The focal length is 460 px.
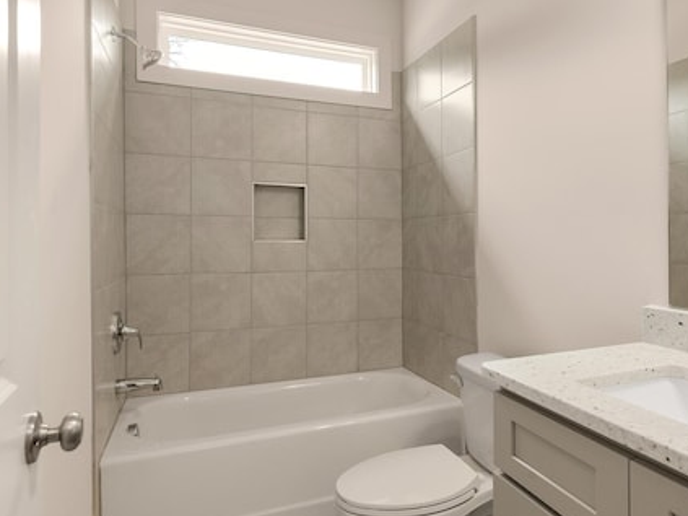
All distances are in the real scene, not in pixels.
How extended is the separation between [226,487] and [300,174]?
1.59m

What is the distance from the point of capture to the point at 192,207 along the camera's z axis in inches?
101

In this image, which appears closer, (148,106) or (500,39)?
(500,39)

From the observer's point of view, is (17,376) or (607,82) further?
(607,82)

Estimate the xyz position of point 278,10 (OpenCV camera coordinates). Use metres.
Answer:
(-0.36, -1.41, 2.63)

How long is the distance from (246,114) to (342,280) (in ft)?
3.57

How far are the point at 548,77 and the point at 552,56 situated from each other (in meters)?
0.08

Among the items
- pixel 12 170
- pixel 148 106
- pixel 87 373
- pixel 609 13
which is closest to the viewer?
pixel 12 170

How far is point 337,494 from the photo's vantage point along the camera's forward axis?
1555mm

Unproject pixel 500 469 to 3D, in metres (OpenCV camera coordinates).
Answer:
(0.36, 0.48, 1.05)

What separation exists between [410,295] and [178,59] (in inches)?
72.8

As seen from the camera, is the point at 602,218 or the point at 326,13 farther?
the point at 326,13

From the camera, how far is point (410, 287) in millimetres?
2817

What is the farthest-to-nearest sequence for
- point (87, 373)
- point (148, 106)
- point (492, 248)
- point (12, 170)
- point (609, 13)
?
point (148, 106) > point (492, 248) > point (87, 373) > point (609, 13) > point (12, 170)

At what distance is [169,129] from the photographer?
2.51 m

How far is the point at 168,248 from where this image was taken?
2536 mm

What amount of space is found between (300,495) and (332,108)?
2.01 m

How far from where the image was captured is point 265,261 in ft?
8.84

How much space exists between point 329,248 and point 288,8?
1.39m

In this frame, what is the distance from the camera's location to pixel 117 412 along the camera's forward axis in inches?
91.6

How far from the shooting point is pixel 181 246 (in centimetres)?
255

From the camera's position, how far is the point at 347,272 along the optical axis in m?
2.82

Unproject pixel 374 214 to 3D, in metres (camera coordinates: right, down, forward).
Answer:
(0.20, -0.27, 2.85)
